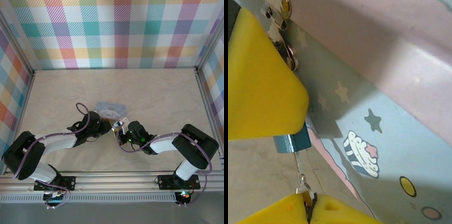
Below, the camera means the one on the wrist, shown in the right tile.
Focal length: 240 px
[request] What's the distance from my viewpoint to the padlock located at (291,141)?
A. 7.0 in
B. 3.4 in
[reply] B. 3.4 in
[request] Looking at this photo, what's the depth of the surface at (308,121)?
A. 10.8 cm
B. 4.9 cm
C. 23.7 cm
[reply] A. 10.8 cm
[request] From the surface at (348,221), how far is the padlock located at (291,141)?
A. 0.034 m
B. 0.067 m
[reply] A. 0.034 m
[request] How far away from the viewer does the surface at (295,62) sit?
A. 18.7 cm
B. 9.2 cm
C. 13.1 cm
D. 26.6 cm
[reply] B. 9.2 cm
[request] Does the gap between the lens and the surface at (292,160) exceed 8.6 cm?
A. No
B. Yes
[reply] B. Yes
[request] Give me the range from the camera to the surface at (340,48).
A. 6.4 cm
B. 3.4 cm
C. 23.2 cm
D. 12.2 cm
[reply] A. 6.4 cm
